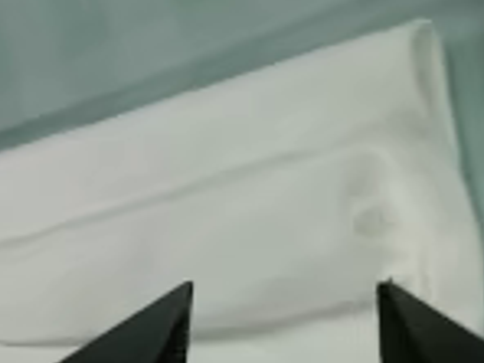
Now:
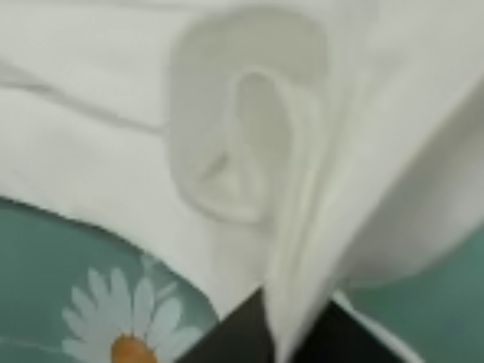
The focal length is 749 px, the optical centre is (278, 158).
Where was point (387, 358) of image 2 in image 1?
on the gripper
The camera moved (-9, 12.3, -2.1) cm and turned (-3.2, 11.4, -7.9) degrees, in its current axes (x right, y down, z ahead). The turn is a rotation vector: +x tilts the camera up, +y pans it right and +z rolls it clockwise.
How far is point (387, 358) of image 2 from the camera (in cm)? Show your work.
Match in image 1: it moves with the camera, so can't triangulate
Depth by eye ~ 14.7 cm
